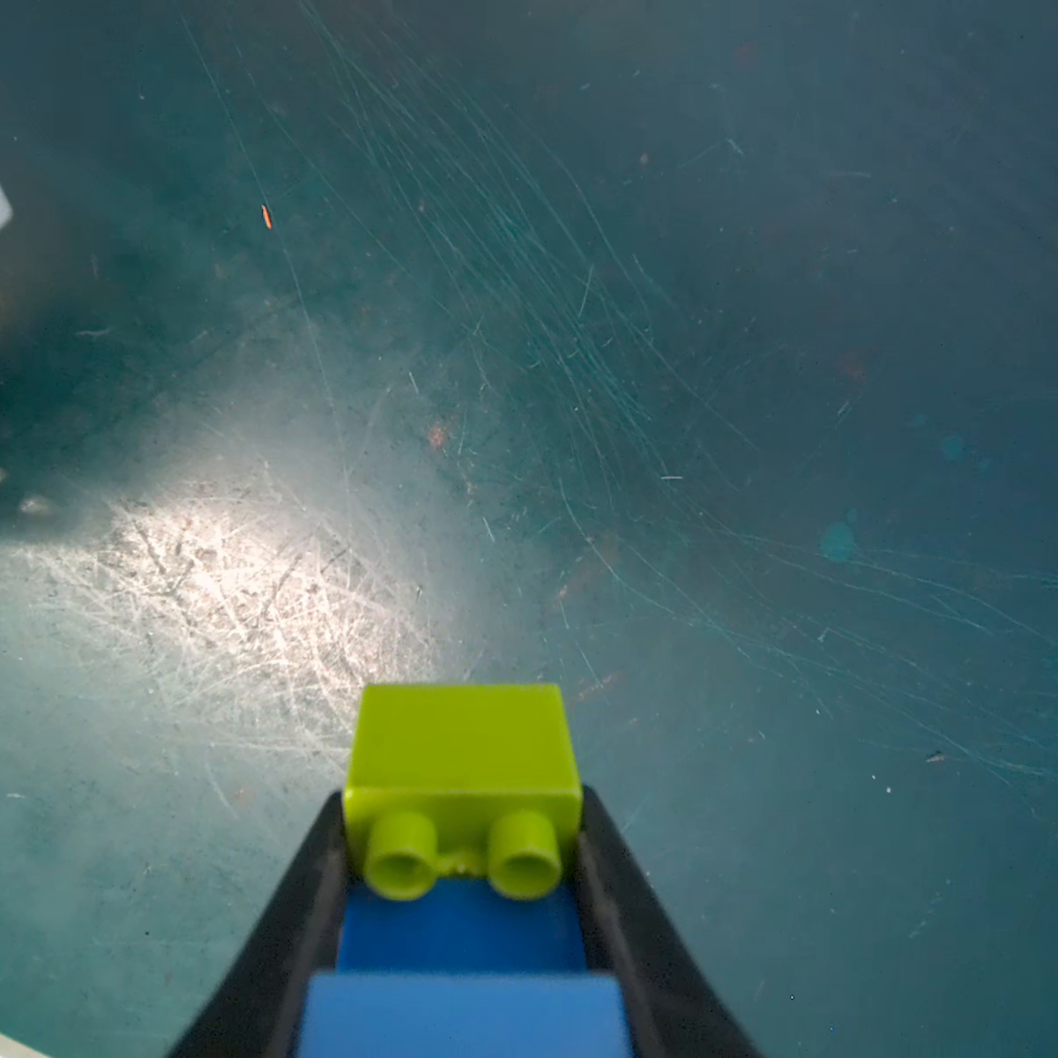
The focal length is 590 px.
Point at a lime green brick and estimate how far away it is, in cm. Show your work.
Position in the image: (463, 795)
Opposite edges: (344, 792), (581, 792)
Apparent size = 581 − 344 = 237 px
True size ≈ 3.2 cm
Depth = focal length × true size / apparent size = 590 × 3.2 / 237 = 8.0 cm
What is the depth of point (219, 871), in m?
0.225
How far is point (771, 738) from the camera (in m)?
0.219
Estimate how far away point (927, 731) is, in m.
0.220
